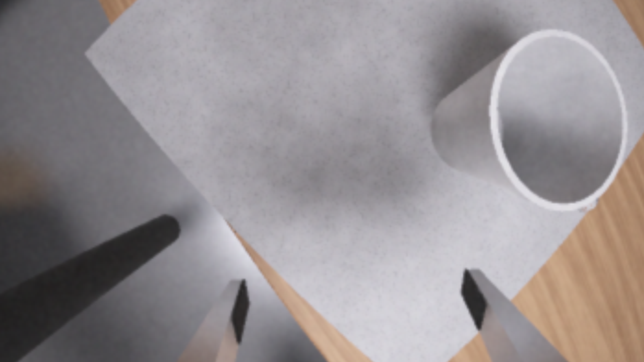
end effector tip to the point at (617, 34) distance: 303 millimeters.
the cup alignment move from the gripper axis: Right by 115 millimeters; up by 54 millimeters.
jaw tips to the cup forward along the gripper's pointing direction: 76 millimeters.
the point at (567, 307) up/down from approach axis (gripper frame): Down by 97 millimeters.
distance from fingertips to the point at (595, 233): 229 millimeters.
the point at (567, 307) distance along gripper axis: 77 millimeters.
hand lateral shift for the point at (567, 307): Right by 181 millimeters.
